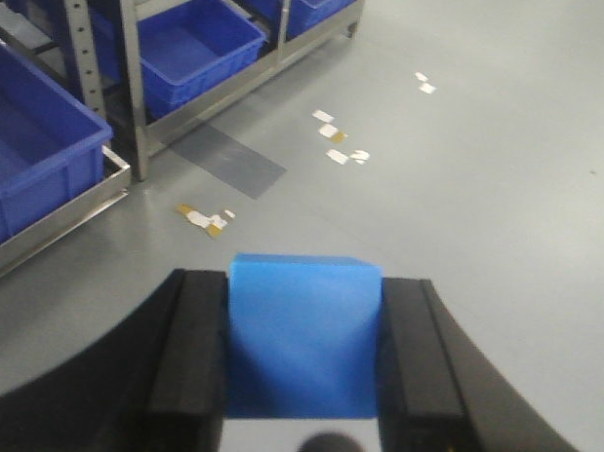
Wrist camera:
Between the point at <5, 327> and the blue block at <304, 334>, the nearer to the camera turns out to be the blue block at <304, 334>.
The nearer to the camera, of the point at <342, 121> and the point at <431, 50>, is the point at <342, 121>.
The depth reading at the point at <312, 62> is 1.8 meters.
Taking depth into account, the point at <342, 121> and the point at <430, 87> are 0.5 meters apart.
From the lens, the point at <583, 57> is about 2.5 meters away.
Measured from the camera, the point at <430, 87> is 1.8 meters away.
